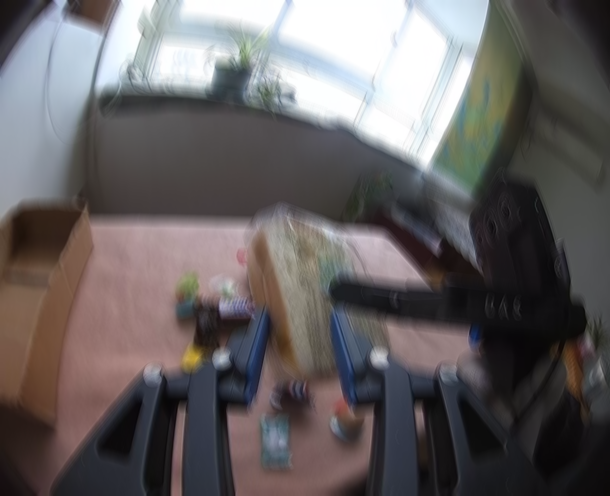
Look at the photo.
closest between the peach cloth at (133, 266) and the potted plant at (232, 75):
peach cloth
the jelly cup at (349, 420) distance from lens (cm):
18
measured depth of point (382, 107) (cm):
161
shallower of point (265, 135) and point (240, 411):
point (240, 411)
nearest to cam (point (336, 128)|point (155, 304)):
point (155, 304)
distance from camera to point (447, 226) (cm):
114
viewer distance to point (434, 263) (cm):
121
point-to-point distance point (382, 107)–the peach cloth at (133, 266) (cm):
206
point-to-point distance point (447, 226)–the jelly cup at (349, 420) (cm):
128
